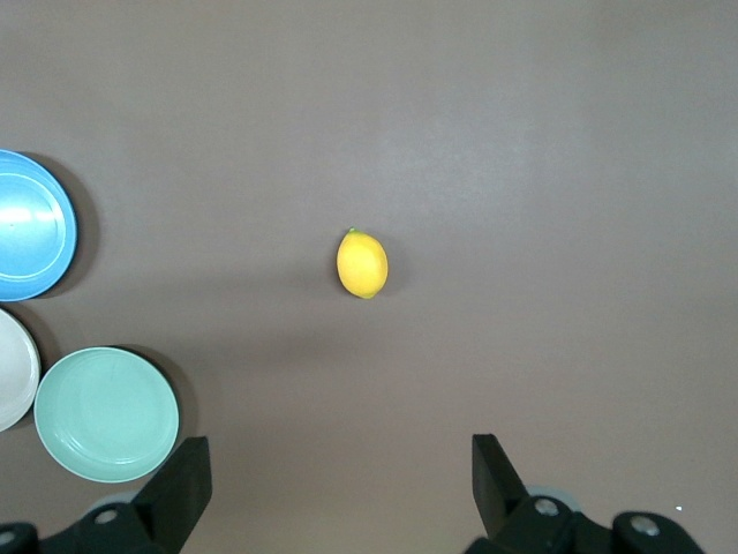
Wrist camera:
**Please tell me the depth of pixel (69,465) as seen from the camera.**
about 24.9 inches

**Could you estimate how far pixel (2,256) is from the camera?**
about 23.5 inches

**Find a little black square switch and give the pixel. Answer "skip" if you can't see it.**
skip

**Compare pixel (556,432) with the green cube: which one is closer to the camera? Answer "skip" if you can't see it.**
skip

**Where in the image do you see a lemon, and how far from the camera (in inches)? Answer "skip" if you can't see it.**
(363,264), 21.9 inches

